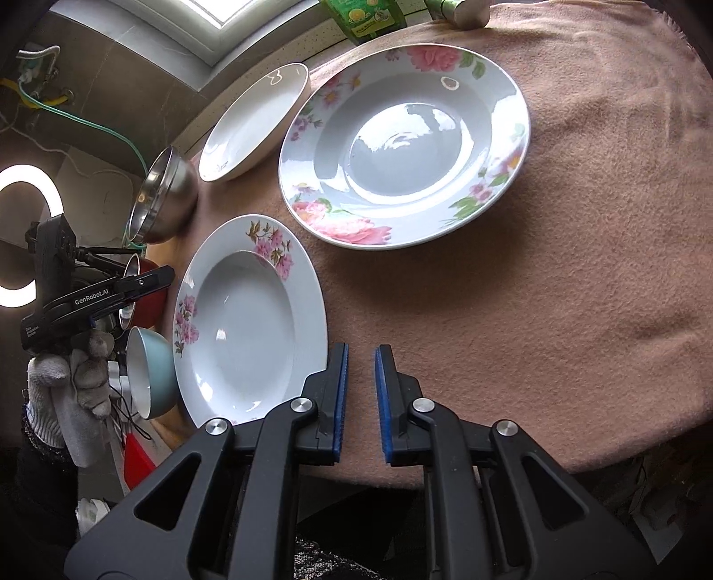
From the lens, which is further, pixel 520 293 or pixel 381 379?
pixel 520 293

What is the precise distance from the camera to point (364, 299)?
0.176 metres

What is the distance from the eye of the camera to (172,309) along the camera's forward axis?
1.006 ft

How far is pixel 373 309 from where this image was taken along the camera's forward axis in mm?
171

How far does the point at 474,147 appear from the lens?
5.80 inches

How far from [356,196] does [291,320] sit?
0.317 feet

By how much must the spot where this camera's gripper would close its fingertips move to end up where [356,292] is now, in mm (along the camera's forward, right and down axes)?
(50, -3, -30)

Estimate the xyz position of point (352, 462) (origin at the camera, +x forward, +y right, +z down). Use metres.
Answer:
(0.157, -0.004, 0.121)

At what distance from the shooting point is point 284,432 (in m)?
0.064

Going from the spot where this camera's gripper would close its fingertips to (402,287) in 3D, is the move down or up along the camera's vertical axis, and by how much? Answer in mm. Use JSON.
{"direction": "up", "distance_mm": 34}

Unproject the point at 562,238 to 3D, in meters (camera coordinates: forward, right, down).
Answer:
(0.124, 0.116, -0.025)

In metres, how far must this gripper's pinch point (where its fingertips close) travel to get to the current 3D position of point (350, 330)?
0.048

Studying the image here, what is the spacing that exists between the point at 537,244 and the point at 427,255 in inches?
2.65

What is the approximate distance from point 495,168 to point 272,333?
183 mm

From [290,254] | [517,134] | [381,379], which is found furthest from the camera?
[290,254]

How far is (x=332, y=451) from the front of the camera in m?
0.065

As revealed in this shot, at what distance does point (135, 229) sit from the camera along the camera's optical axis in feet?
0.996

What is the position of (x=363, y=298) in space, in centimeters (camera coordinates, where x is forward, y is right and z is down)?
(17.6, 0.3, 1.0)

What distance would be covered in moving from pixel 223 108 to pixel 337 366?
575 mm

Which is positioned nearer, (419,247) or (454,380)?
(454,380)

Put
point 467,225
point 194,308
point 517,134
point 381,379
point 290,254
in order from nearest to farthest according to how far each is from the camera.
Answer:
point 381,379, point 517,134, point 467,225, point 290,254, point 194,308

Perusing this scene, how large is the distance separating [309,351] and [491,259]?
0.118 m

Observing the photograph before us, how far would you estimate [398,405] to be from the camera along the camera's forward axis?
79 millimetres

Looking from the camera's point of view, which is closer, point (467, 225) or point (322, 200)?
point (467, 225)

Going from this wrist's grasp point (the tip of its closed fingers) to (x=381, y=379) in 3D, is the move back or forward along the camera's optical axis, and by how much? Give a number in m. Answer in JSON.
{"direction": "back", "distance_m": 0.033}

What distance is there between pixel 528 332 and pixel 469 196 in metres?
0.080

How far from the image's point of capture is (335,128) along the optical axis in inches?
7.87
